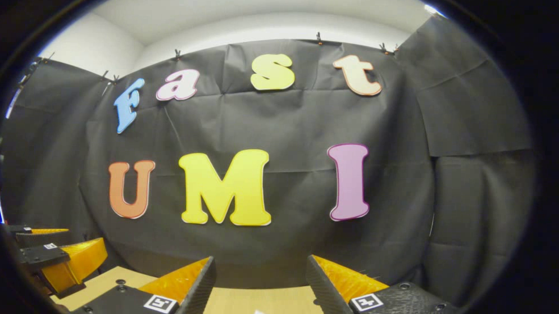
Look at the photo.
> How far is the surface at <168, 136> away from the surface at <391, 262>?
approximately 44.9 in
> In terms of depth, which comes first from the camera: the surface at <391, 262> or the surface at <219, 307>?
the surface at <219, 307>
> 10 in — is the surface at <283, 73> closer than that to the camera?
no
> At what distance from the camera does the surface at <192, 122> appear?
approximately 27.0 in
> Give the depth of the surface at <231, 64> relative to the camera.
approximately 30.1 in
